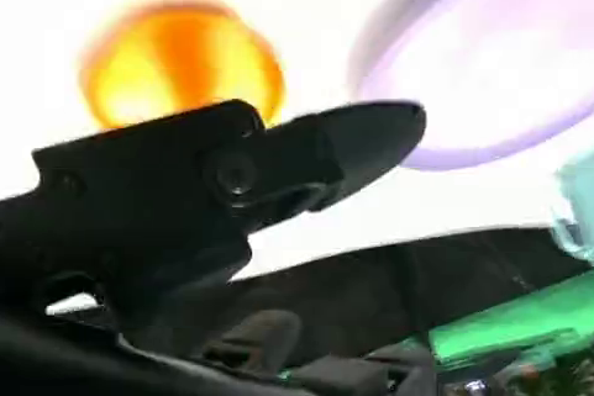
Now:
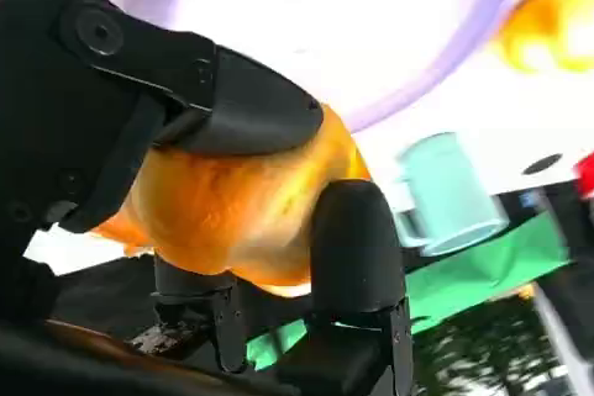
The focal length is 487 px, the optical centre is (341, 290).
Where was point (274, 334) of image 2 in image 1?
[424, 337]
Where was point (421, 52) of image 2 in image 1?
[593, 76]
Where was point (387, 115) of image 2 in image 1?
[556, 132]
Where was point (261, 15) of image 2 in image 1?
[462, 61]
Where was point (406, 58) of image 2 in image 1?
[578, 82]
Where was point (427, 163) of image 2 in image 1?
[588, 173]
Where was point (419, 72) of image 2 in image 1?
[589, 92]
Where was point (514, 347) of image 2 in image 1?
out of view
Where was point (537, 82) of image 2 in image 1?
out of view
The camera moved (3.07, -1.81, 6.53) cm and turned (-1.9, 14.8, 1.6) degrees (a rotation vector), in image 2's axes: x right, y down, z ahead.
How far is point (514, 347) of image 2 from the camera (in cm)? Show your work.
Same point in image 1: out of view, so can't triangulate
Estimated depth ≈ 412.2 cm
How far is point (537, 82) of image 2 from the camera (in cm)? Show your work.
Same point in image 1: out of view, so can't triangulate
Estimated depth ≈ 39.7 cm
